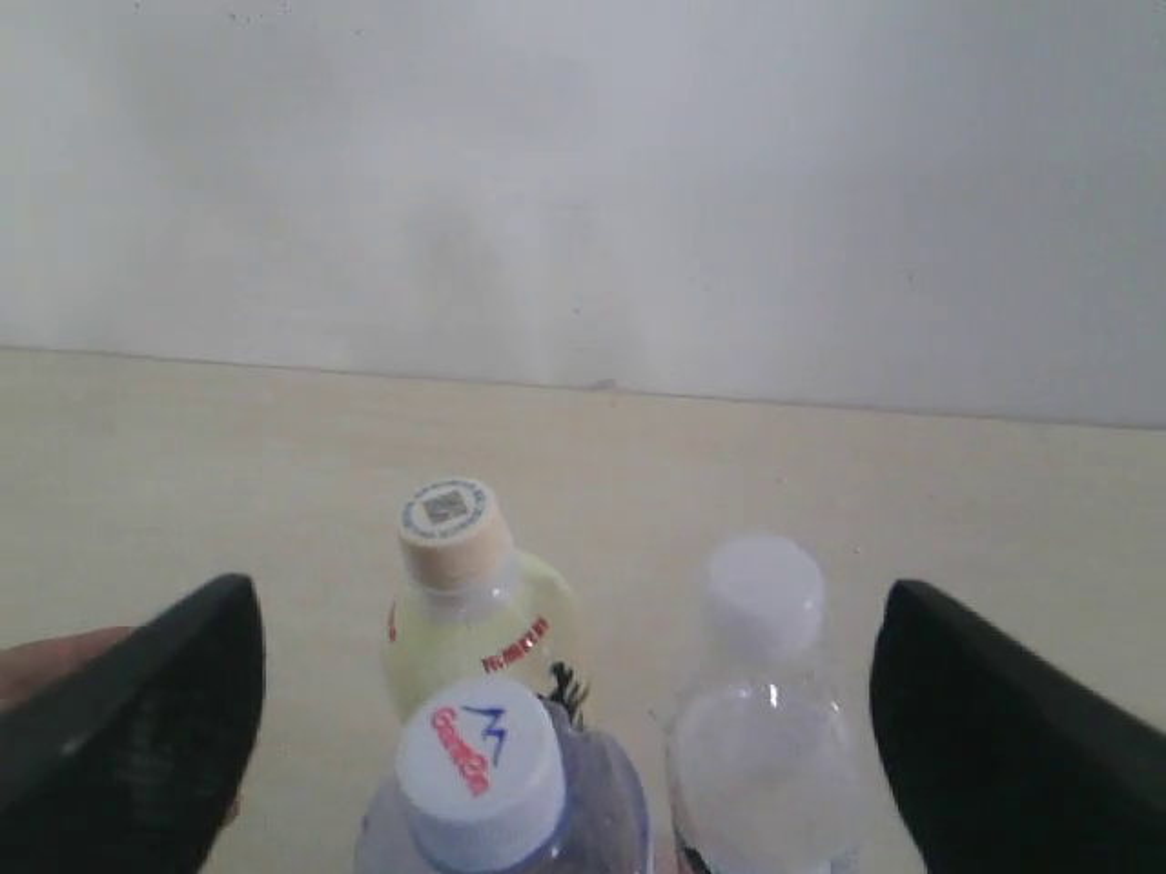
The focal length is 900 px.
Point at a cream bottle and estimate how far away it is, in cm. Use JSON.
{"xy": [483, 640], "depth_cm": 26.0}
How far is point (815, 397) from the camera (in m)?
0.65
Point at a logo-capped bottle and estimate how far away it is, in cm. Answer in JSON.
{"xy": [476, 763], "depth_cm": 17.3}
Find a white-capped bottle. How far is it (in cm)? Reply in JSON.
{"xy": [762, 601], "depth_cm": 23.1}
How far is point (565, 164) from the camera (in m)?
0.60
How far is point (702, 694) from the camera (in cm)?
25.6
